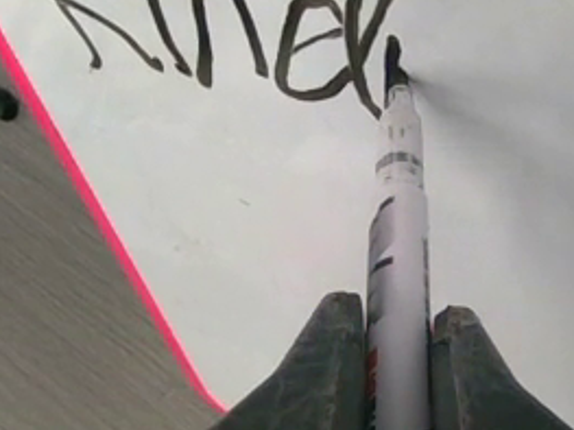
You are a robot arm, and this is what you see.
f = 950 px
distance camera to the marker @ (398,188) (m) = 0.152
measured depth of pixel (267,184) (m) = 0.244
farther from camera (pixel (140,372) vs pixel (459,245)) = pixel (140,372)
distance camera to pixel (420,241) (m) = 0.141
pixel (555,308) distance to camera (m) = 0.222
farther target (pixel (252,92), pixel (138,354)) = pixel (138,354)
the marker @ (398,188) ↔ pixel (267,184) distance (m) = 0.094
